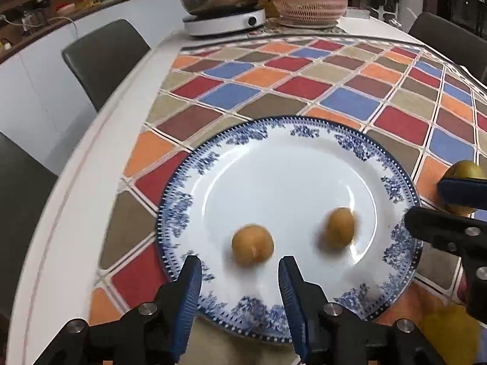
the small tan round fruit seen at (253, 245), width
In inches, please. Digits only.
1.1
Camera distance of the plate seen at (279, 174), in inches? Digits only.
8.6
Depth of the small tan round fruit seen at (253, 245) from the viewer, in inches? Digits only.
6.3
